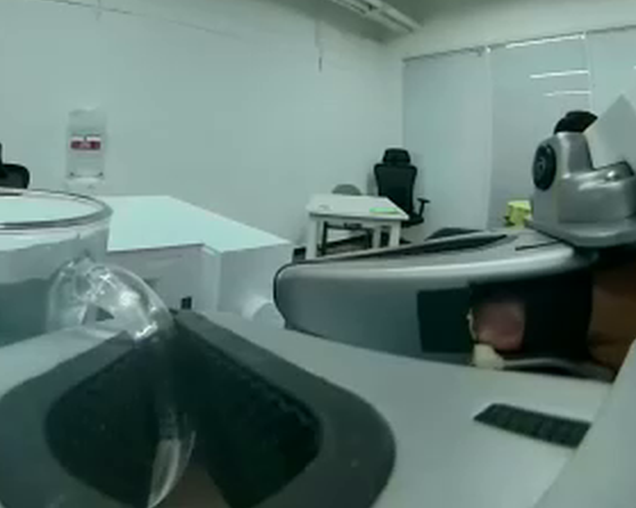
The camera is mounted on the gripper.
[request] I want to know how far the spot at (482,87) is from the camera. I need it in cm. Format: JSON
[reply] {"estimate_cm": 382.5}
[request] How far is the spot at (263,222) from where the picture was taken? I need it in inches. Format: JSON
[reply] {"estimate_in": 129.5}
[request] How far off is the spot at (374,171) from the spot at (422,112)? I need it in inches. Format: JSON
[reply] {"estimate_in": 37.7}
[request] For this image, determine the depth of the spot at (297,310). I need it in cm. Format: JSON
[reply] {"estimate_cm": 14.3}
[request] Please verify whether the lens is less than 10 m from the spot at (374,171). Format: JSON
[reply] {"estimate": true}
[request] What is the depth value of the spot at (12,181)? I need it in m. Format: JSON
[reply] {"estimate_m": 1.031}
